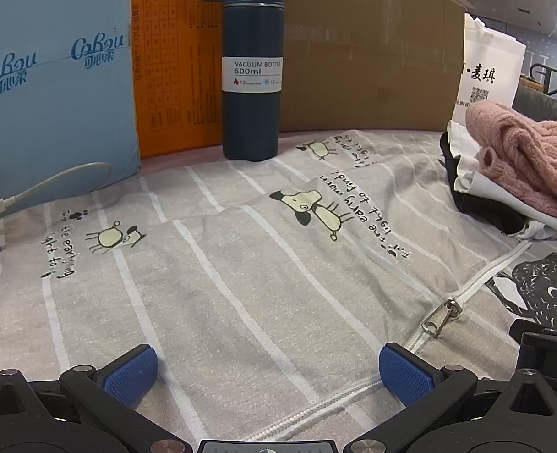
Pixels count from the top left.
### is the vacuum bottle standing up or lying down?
standing upright

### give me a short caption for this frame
Gripper over striped fabric with cartoon animals

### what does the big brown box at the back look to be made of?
cardboard

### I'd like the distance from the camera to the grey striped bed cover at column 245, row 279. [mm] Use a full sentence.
The camera's distance to the grey striped bed cover at column 245, row 279 comes out to 187 millimeters.

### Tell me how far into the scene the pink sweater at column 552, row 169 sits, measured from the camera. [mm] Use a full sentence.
Seen from the camera, the pink sweater at column 552, row 169 lies at a depth of 235 millimeters.

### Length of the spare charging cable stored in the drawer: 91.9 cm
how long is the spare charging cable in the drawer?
91.9 cm

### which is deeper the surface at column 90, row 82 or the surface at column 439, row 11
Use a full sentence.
Comparing how far the surface at column 90, row 82 and the surface at column 439, row 11 are from the camera, the farther is the surface at column 439, row 11.

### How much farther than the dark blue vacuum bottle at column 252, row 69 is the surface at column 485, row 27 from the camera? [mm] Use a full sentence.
Relative to the camera, the surface at column 485, row 27 is deeper than the dark blue vacuum bottle at column 252, row 69 by 245 millimeters.

